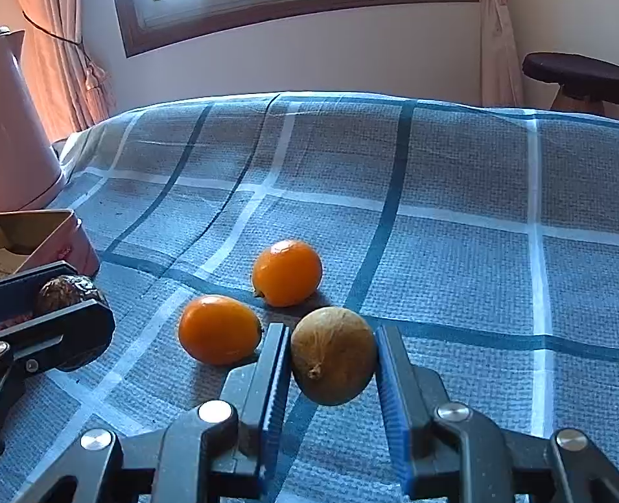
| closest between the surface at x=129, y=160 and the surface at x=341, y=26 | surface at x=129, y=160 |
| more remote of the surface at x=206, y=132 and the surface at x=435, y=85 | surface at x=435, y=85 |
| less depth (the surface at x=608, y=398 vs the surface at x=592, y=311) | surface at x=608, y=398 |
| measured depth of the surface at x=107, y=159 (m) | 0.417 |
